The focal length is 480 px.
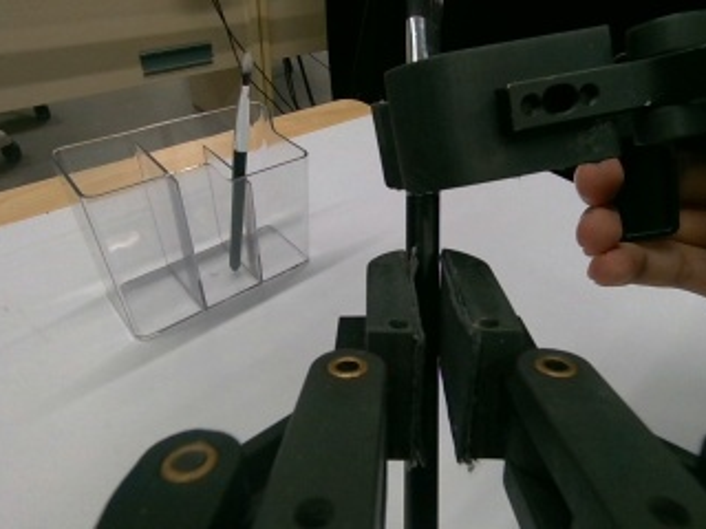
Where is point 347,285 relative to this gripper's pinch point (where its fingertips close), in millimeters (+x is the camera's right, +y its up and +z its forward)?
(-18, -7, 222)

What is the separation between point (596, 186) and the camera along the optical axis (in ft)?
0.513

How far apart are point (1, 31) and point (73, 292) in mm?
1198

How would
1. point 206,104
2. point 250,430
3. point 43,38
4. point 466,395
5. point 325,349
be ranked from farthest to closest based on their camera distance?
1. point 206,104
2. point 43,38
3. point 325,349
4. point 250,430
5. point 466,395

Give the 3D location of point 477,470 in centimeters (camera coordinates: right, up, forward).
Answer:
(6.2, -10.2, 23.3)

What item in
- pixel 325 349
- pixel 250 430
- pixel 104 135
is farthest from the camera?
pixel 104 135

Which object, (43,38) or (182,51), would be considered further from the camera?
(182,51)

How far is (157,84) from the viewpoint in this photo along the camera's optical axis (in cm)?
223.6

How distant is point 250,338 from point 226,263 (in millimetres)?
49

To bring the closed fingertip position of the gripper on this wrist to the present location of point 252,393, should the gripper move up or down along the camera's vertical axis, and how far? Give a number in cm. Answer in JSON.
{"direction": "down", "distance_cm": 6.3}

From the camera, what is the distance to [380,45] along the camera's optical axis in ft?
4.241

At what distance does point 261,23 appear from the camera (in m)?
1.505

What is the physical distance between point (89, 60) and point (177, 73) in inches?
9.31

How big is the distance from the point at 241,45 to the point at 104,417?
1486 mm

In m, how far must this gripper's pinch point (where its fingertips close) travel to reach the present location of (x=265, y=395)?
0.176

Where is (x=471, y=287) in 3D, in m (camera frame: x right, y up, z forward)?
(0.020, -0.004, 0.081)

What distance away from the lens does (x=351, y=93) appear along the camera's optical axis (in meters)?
1.439

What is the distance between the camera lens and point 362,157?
0.483 m

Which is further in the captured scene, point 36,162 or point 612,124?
point 36,162

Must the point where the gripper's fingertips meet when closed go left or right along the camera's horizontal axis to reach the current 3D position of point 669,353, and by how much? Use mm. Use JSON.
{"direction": "right", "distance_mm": 186}

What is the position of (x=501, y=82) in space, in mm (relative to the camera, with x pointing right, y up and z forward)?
(26, 32, 82)

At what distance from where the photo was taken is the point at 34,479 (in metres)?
0.227

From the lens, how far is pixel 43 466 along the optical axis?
0.760 feet

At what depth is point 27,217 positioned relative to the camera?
418 mm

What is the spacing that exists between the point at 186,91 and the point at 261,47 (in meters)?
0.784

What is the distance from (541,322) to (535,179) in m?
0.199

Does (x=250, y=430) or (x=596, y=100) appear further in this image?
(x=250, y=430)
